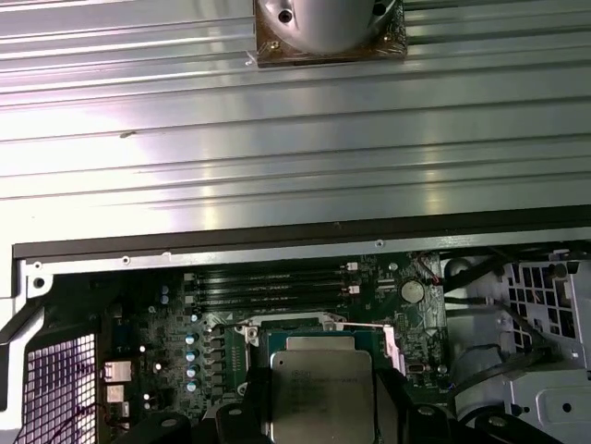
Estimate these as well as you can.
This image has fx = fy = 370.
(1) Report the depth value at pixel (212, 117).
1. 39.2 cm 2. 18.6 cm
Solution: 1. 39.2 cm
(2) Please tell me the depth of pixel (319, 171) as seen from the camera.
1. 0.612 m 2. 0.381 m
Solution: 2. 0.381 m
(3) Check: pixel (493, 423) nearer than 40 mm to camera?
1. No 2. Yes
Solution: 1. No
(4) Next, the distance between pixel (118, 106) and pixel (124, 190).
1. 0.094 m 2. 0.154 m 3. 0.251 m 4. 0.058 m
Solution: 1. 0.094 m
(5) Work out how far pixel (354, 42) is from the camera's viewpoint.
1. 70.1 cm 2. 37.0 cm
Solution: 2. 37.0 cm
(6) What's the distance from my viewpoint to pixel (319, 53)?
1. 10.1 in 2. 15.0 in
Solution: 2. 15.0 in
